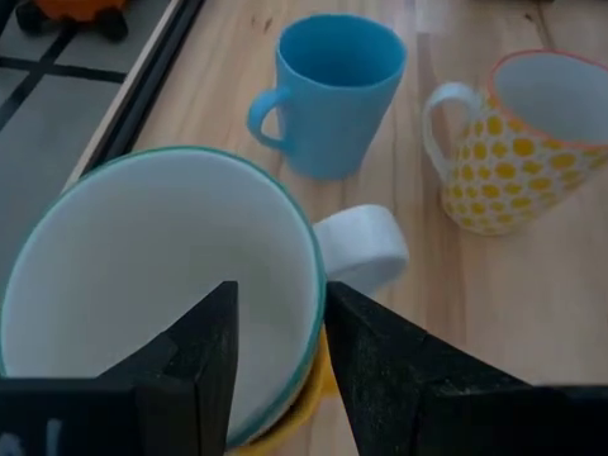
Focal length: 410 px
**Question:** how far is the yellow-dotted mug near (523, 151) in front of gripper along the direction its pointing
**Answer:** Roughly 137 mm ahead of the tips.

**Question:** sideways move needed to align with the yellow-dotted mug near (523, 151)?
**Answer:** Close to 144 mm to the right.

